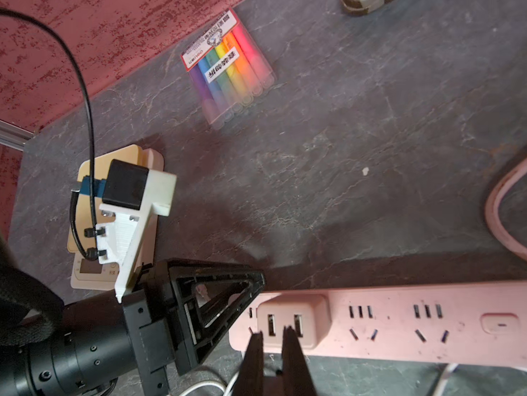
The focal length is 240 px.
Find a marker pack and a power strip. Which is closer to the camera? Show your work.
Marker pack: pixel (231, 74), depth ≈ 29.8 cm
Power strip: pixel (510, 323), depth ≈ 14.3 cm
Depths: 14.3 < 29.8
Closer to the camera: power strip
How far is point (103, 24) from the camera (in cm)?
37.3
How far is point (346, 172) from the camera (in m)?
0.231
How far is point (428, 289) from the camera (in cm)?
16.3
